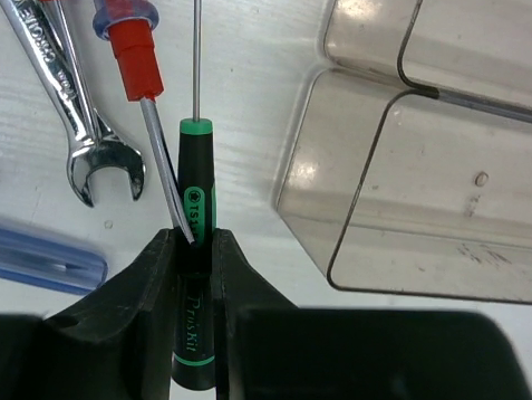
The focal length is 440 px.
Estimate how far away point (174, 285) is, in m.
0.13
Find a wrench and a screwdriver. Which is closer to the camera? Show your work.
Wrench: pixel (95, 144), depth ≈ 18.4 cm
Screwdriver: pixel (192, 368), depth ≈ 14.5 cm
Compare the depths: 14.5 < 18.4
Closer: screwdriver
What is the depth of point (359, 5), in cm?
18.7
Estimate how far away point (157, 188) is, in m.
0.20
